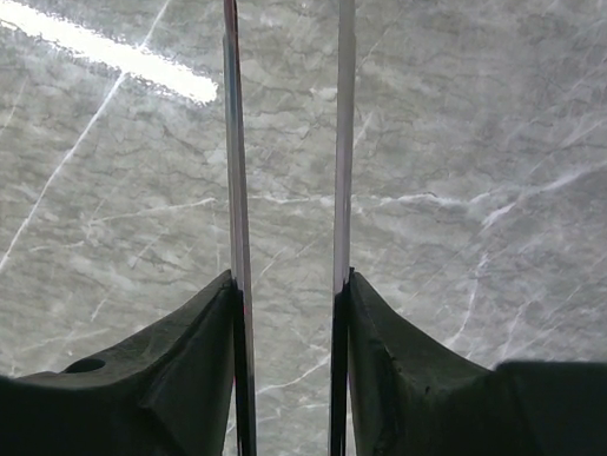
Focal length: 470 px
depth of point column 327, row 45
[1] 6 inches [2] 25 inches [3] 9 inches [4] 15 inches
3
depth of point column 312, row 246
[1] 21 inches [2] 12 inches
2
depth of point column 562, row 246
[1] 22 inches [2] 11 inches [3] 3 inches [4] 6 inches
2
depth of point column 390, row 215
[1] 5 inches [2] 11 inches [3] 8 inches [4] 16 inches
2
